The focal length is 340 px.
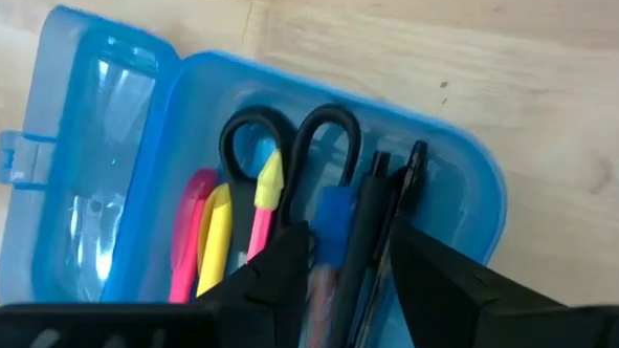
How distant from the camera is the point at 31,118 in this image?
0.244 meters

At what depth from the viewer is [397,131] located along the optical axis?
0.134m

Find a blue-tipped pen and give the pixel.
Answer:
(333, 221)

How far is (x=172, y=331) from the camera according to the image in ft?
0.112

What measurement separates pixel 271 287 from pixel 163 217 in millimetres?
145

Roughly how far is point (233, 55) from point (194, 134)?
0.046 m

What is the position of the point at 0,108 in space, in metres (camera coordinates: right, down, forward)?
(-0.251, -0.053, 0.278)

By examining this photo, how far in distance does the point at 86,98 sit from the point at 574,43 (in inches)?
10.36

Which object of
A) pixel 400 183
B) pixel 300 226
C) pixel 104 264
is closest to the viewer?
pixel 300 226

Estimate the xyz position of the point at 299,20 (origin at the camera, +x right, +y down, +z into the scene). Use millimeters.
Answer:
(-5, -70, 155)

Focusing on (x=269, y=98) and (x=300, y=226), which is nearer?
(x=300, y=226)

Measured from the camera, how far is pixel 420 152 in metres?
0.125

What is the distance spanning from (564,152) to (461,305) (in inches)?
3.32

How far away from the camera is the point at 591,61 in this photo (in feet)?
0.357

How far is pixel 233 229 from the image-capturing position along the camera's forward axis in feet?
0.514

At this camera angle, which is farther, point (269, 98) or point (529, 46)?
point (269, 98)

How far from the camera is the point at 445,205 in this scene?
127 mm

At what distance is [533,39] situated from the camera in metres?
0.116
